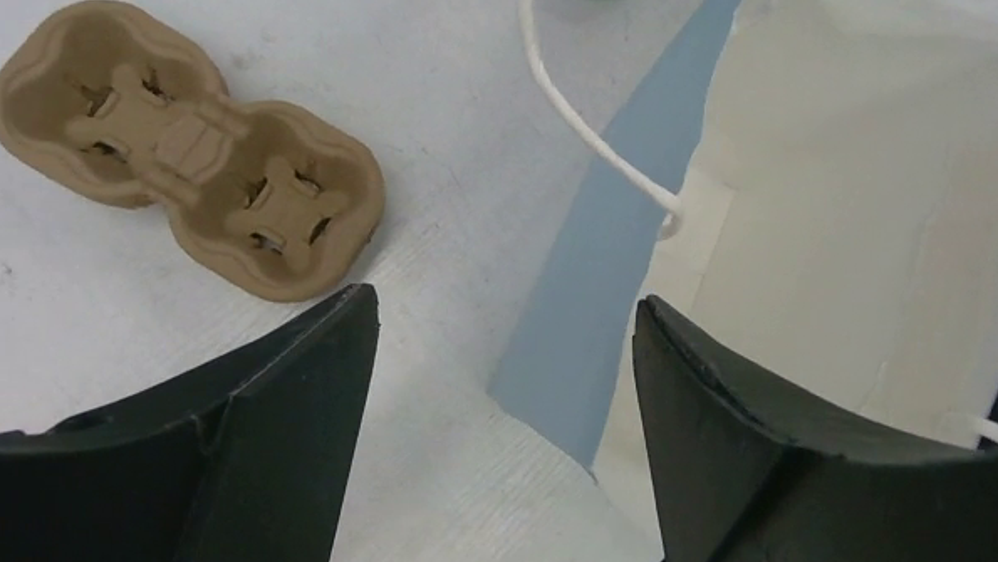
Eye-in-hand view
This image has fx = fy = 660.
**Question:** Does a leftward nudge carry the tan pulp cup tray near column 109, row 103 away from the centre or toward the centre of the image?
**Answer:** away from the centre

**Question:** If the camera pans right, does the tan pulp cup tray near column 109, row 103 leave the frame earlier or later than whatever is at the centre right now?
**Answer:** earlier

